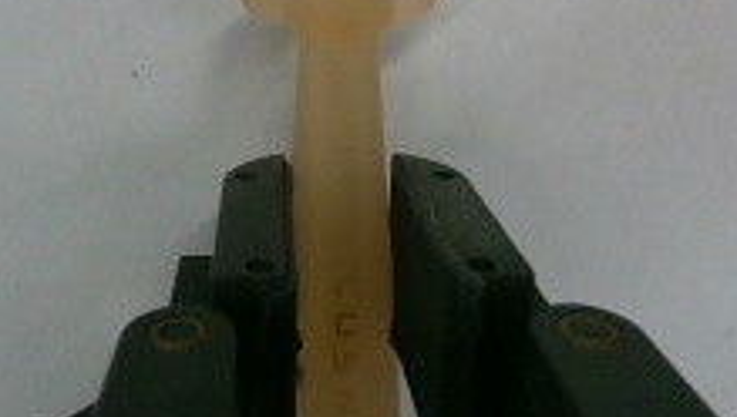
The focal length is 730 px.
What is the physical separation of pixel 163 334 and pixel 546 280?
0.258ft

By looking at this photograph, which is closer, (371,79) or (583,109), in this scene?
(371,79)

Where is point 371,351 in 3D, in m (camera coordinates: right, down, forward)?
(0.000, 0.017, 0.088)

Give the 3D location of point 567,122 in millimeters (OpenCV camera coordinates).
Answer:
(33, -15, 127)

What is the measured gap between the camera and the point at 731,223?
0.136m

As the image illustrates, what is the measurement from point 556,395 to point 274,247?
0.031m

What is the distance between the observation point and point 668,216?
0.438 feet

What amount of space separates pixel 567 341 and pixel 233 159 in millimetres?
63

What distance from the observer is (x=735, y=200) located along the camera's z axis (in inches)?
5.34

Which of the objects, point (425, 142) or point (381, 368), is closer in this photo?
point (381, 368)

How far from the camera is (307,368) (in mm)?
86

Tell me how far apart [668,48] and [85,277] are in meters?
0.104

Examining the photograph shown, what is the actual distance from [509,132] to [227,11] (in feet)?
0.166

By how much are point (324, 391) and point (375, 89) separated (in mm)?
36

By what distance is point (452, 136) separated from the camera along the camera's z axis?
123mm

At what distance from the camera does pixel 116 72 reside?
0.360 ft

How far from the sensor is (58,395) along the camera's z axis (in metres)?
0.116

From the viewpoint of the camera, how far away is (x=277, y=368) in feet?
0.242

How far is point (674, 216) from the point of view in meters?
0.134

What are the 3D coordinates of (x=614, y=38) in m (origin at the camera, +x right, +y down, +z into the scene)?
(0.040, -0.029, 0.126)
